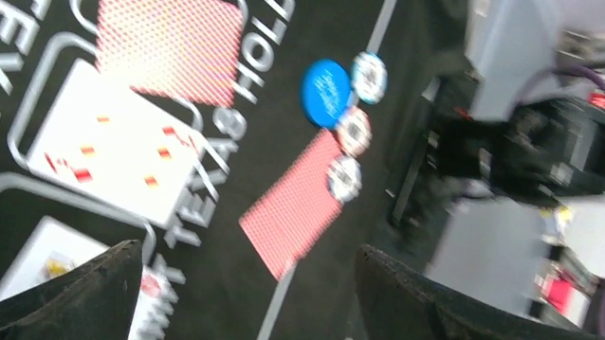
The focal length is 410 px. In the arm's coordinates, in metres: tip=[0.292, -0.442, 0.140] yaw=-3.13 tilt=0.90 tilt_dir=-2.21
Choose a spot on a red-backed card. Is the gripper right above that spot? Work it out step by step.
Red-backed card: at (169, 27)
Spot straight below the gripper: (126, 200)
Gap right in the image ≈ 0.031 m
Gap up in the image ≈ 0.100 m
Image right, in the arm's axes = (cos(yaw), sin(yaw)) = (cos(-3.13), sin(-3.13)) = (-1.000, -0.012)
Image up, in the arm's axes = (-sin(yaw), cos(yaw)) = (0.012, -1.000)
Move = gap right × image right + gap up × image up = 0.031 × (-1.000, -0.012) + 0.100 × (0.012, -1.000) = (-0.030, -0.100) m
Goal = tip + move = (0.292, -0.442) + (-0.030, -0.100) = (0.262, -0.542) m
Distance to move = √((-0.030)² + (-0.100)²) = 0.104 m
Lined up (within 0.02 m)? 0.104 ≥ 0.02, so no
